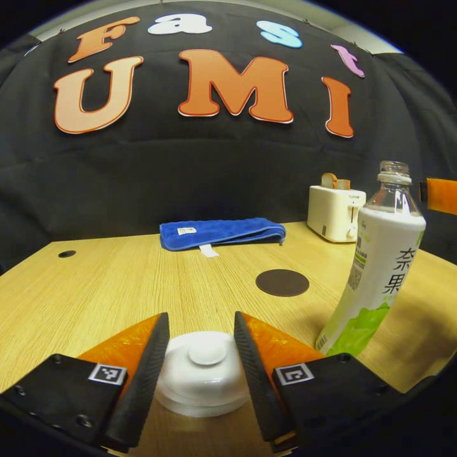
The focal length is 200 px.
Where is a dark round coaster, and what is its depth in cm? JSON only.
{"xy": [282, 283], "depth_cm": 33.3}
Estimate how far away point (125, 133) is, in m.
0.511
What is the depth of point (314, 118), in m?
0.489
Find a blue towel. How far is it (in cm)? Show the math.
Location: (188, 233)
Endpoints: (160, 237), (284, 228)
Size in the image = √((284 - 160)² + (237 - 228)²) = 124 px
True size ≈ 35.8 cm
Distance from the camera = focal length · true size / size in the image = 200 · 35.8 / 124 = 57.7 cm
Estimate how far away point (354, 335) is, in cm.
11.1
